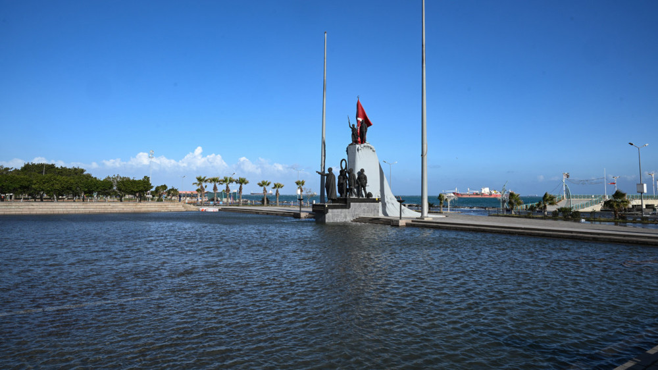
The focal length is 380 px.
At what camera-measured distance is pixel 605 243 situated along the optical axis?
1633cm

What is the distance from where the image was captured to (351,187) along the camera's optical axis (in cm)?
2930

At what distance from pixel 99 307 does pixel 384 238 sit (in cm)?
1326

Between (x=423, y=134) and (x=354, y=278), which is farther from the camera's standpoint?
(x=423, y=134)

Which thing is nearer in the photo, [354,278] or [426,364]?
[426,364]

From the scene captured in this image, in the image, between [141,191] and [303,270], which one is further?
[141,191]

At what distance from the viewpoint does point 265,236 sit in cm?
1938

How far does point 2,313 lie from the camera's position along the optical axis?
21.9 feet

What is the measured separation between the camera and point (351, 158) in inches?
1253

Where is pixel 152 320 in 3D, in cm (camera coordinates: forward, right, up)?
(641, -300, -230)

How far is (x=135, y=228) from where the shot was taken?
78.7 feet

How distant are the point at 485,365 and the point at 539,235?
16.3 m

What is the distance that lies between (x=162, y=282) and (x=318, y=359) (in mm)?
5662

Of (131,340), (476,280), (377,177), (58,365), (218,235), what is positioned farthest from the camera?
(377,177)

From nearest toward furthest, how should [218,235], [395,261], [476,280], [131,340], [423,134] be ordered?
1. [131,340]
2. [476,280]
3. [395,261]
4. [218,235]
5. [423,134]

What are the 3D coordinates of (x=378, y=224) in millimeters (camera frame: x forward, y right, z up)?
(26422, 3492, -2799)

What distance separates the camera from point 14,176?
6056 cm

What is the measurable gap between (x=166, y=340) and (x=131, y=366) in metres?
0.88

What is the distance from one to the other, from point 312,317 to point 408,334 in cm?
170

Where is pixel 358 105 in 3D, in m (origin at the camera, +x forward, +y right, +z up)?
(34.19, 2.66, 7.21)

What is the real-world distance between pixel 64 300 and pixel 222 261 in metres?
4.91

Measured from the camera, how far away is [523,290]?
334 inches

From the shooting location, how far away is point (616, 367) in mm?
4500
